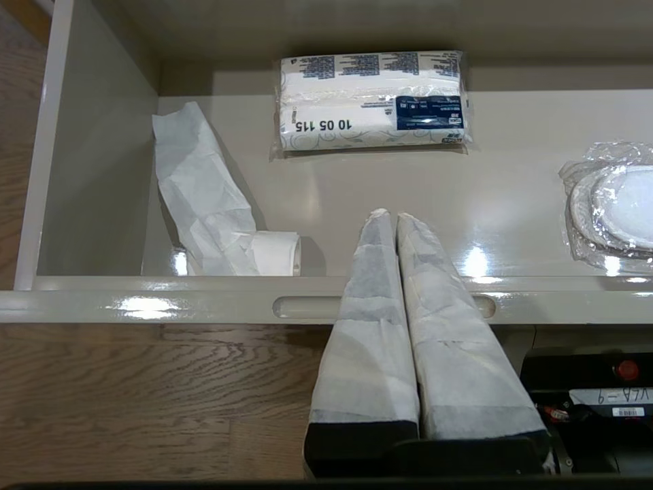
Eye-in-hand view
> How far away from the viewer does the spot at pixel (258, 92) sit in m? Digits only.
0.508
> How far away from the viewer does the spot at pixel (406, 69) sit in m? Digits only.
0.461
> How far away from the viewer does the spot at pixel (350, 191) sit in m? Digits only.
0.476
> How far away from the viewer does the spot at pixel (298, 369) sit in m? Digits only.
0.842
